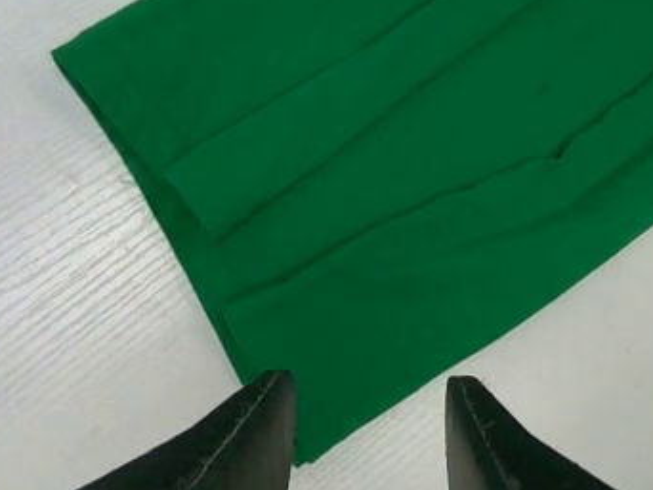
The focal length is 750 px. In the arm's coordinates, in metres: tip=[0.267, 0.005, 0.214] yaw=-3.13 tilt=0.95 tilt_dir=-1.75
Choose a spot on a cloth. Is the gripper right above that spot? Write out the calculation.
Cloth: at (424, 94)
Where the gripper would land: (277, 359)
Gap right in the image ≈ 0.068 m
Gap up in the image ≈ 0.125 m
Image right, in the arm's axes = (cos(yaw), sin(yaw)) = (cos(-3.13), sin(-3.13)) = (-1.000, -0.012)
Image up, in the arm's axes = (-sin(yaw), cos(yaw)) = (0.012, -1.000)
Move = gap right · image right + gap up · image up = 0.068 · (-1.000, -0.012) + 0.125 · (0.012, -1.000) = (-0.067, -0.126) m
Target = tip + move = (0.267, 0.005) + (-0.067, -0.126) = (0.200, -0.121) m
Distance to move = √((-0.067)² + (-0.126)²) = 0.143 m
Lined up (within 0.02 m)? 0.143 ≥ 0.02, so no
